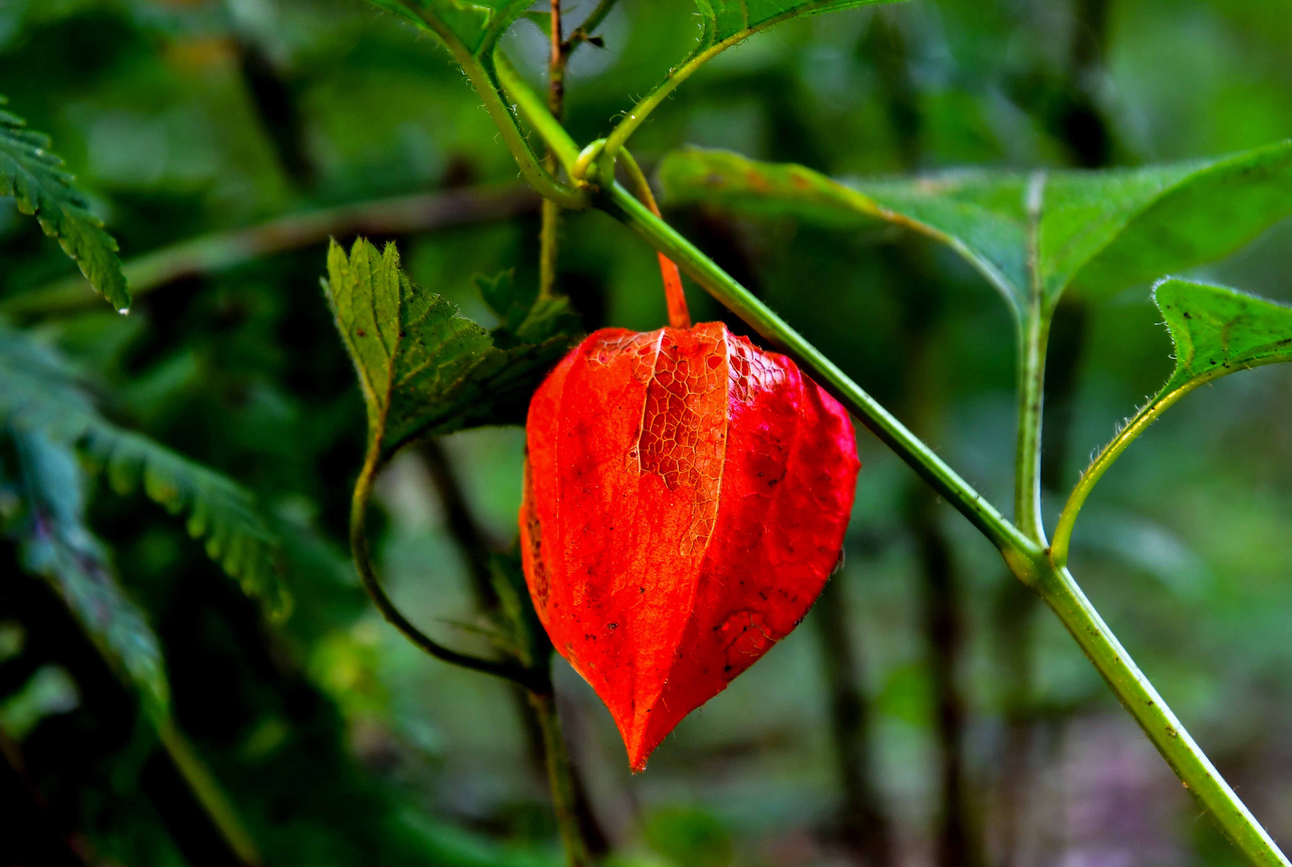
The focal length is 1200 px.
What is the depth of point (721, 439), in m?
0.136
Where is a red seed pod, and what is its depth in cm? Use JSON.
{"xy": [680, 512], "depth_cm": 13.6}
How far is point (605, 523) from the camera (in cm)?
13.8
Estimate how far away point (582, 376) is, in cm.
14.2
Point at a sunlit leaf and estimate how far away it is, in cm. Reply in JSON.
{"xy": [429, 353], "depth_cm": 13.9}
